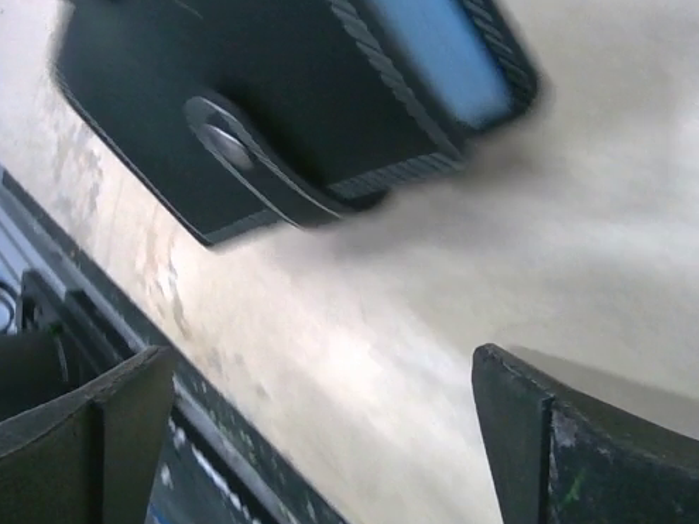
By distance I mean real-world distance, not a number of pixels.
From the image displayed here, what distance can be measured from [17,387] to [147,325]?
0.101 m

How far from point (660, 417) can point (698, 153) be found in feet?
0.189

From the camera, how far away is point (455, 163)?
9.4 centimetres

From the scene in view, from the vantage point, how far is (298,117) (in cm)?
10.8

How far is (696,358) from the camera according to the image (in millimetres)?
119

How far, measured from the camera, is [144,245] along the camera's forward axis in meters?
0.299

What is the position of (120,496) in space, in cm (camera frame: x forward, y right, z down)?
(10.7, -4.7, 4.8)

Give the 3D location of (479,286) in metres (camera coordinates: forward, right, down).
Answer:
(0.155, 0.036, 0.007)

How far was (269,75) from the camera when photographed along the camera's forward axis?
104mm

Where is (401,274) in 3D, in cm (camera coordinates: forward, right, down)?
(17.5, 1.6, 0.4)

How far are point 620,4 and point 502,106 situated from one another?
0.172 feet

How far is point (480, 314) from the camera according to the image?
155 mm

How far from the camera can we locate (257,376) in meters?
0.232

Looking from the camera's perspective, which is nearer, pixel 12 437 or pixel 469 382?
pixel 12 437

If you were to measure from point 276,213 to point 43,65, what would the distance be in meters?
0.350

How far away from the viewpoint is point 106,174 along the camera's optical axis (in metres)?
0.327

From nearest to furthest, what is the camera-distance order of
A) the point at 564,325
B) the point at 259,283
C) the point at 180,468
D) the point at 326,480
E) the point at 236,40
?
the point at 236,40, the point at 564,325, the point at 326,480, the point at 259,283, the point at 180,468

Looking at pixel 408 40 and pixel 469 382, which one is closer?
pixel 408 40

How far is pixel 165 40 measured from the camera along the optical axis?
114 millimetres

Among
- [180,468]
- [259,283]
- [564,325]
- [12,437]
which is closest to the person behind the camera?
[12,437]

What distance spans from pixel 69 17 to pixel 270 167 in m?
0.060

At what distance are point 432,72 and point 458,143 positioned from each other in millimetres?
12

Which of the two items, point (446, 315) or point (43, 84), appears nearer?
point (446, 315)
